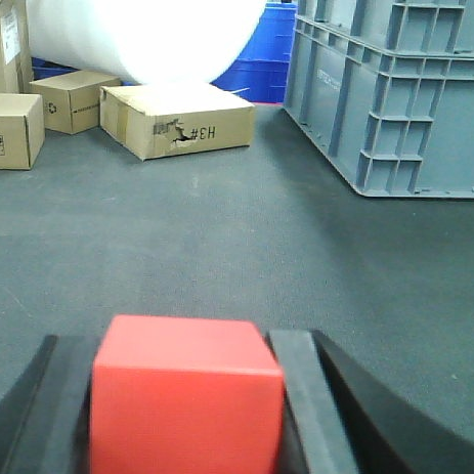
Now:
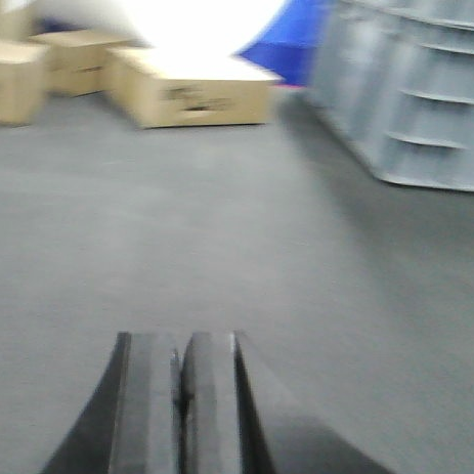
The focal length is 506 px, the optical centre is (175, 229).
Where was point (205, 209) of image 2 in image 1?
[198, 236]
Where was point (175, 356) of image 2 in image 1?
moved
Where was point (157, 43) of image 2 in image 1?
[146, 80]
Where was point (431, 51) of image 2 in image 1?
[389, 78]
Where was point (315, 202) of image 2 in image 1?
[297, 220]
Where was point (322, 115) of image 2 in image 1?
[304, 130]
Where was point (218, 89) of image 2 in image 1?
[204, 119]
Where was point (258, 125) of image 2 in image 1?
[244, 147]
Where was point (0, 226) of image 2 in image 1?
[21, 270]
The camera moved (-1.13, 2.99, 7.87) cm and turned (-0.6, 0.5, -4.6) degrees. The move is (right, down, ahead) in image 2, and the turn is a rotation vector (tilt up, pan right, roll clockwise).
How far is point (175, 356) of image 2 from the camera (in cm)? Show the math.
Match in image 1: it moved, so can't triangulate
Depth ≈ 10.3 cm
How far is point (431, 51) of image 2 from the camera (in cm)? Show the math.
Match in image 1: (389, 78)
Lens distortion: small
Corrected for the turn = (389, 78) rotated by (0.6, -0.5, 4.6) degrees = (396, 90)
Disparity in y = 90 - 51 = 39 px
Pixels from centre = 90 - 229 = -139 px
Depth = (focal length · move down - pixels from centre · move ahead) / disparity = (506 · 2.99 - (-139) · 7.87) / 39 = (1512.94 - (-1093.93)) / 39 = 2606.87 / 39 = 66.8 cm
